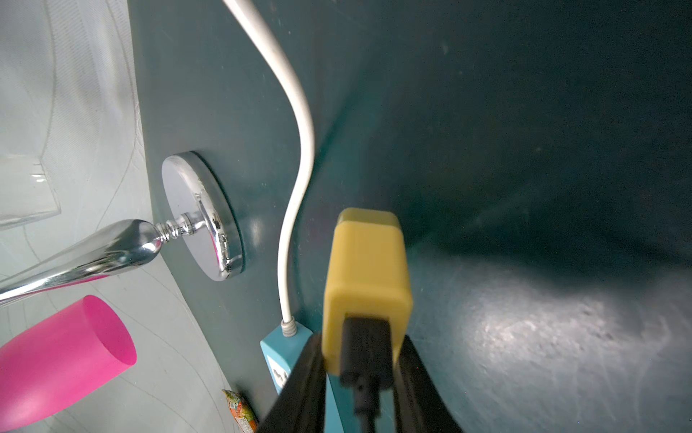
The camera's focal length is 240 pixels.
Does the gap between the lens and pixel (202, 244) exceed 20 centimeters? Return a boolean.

True

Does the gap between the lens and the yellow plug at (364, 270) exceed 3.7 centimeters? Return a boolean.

True

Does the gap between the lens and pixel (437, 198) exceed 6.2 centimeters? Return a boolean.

True

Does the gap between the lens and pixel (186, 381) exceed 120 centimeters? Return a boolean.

False

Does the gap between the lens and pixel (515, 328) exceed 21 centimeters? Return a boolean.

False

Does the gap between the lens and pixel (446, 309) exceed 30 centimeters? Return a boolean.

False

